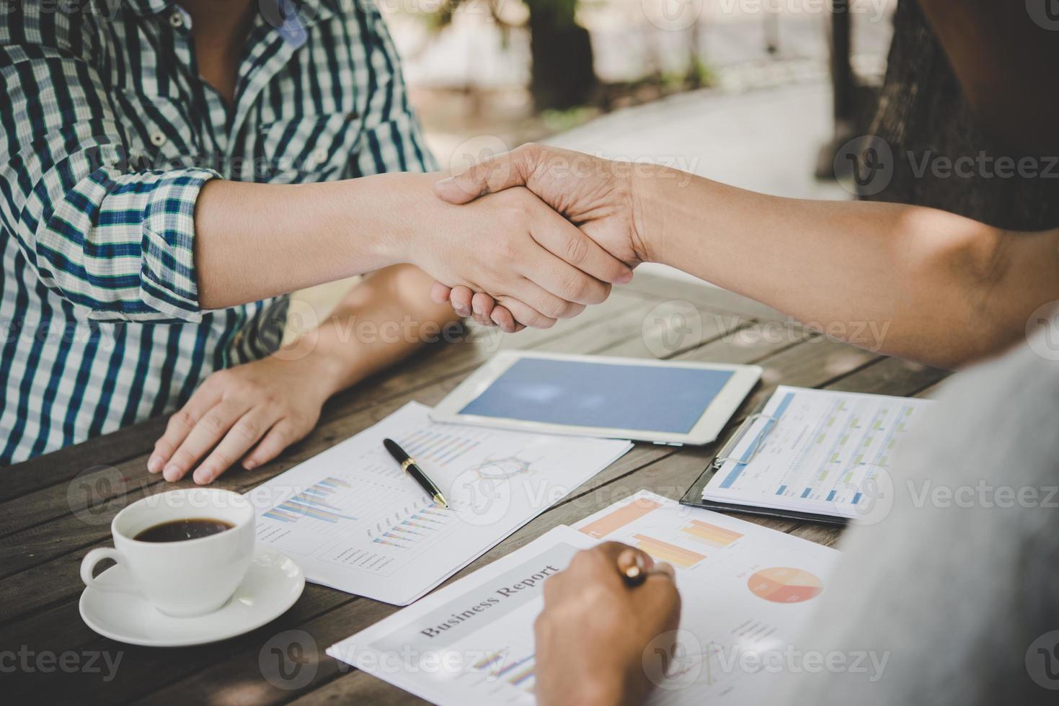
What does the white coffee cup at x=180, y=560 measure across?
7.8 cm
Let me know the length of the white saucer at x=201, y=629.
13.9 cm
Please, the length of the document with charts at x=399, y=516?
27.9 cm
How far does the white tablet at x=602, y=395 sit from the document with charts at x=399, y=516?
24.6 cm
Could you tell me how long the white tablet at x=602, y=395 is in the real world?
24.7 cm
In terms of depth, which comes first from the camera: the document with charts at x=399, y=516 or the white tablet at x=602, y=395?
The document with charts
